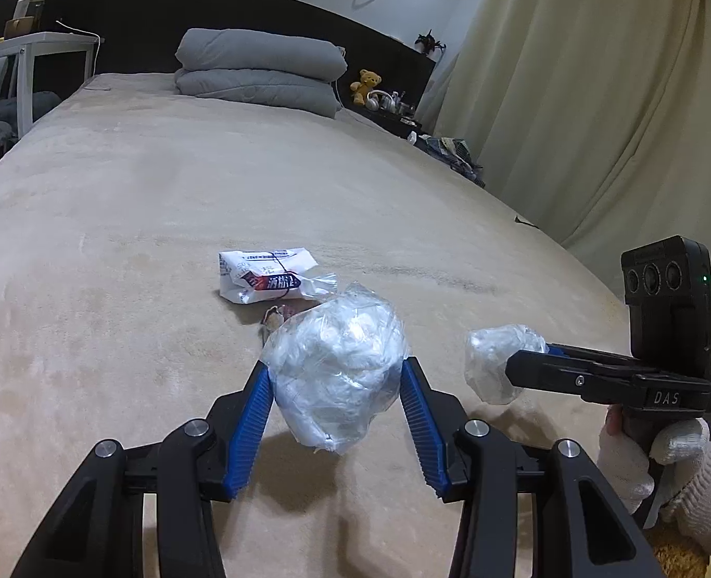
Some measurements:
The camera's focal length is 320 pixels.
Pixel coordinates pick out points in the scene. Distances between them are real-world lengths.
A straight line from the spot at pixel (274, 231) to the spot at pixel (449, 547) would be 31.6 cm long.
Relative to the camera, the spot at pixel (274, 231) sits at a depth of 32.2 cm.
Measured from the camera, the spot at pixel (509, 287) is 45.1 cm away.
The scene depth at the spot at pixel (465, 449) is 7.3 cm.
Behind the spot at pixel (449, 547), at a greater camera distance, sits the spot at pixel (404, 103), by 190.5 cm.
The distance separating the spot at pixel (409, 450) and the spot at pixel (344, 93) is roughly 209.5 cm.
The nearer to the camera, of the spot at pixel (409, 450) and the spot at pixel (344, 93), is the spot at pixel (409, 450).
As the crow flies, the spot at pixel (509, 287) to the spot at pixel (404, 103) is 209.4 cm.
